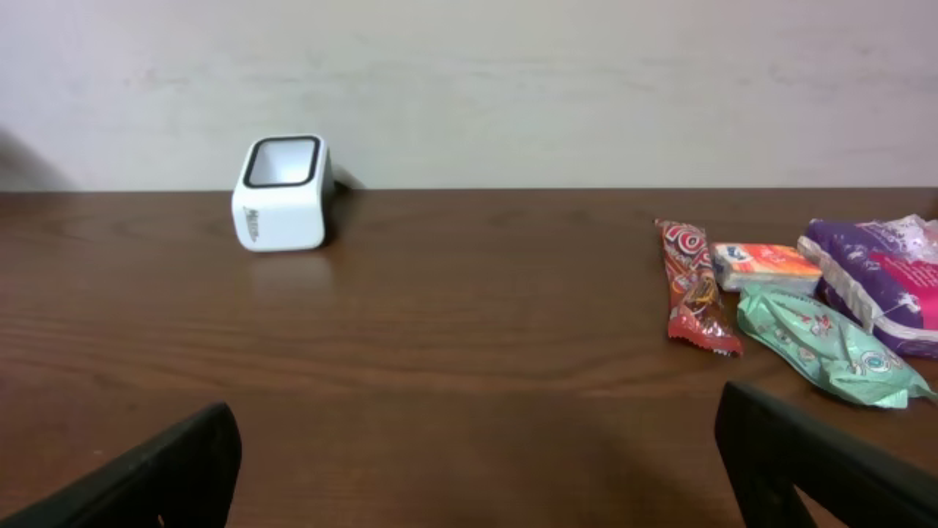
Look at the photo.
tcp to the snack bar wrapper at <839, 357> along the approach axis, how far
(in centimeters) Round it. 18cm.
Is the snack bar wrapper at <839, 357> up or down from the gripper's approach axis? Down.
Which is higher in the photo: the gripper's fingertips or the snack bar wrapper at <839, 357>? The snack bar wrapper at <839, 357>.
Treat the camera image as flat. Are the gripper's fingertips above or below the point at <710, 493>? Above.
